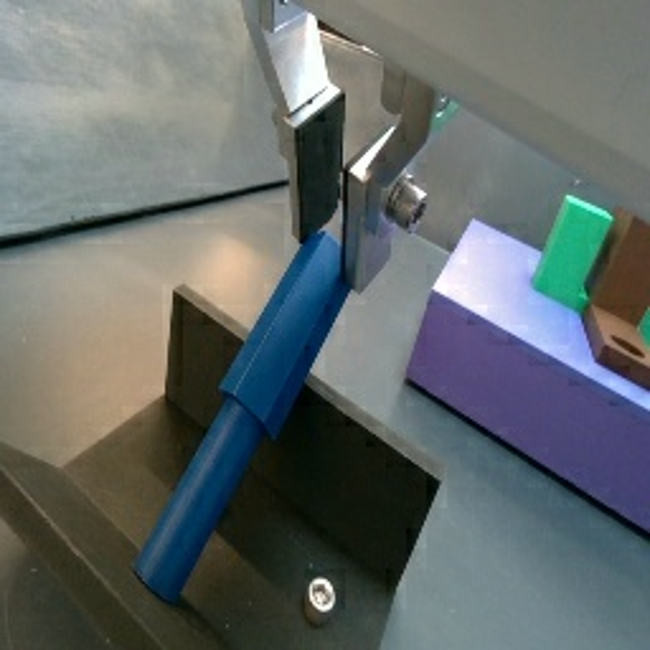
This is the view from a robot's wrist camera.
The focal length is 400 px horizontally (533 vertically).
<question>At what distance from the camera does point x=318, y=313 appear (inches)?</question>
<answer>Roughly 5.5 inches</answer>
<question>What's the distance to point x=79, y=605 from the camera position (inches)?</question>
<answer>Roughly 3.5 inches</answer>
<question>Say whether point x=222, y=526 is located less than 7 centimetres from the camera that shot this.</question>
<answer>No</answer>
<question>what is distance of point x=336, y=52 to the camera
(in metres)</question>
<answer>Roughly 0.542 metres</answer>
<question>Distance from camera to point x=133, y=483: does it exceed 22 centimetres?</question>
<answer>No</answer>
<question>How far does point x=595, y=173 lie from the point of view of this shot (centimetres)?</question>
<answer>Roughly 6.0 centimetres</answer>
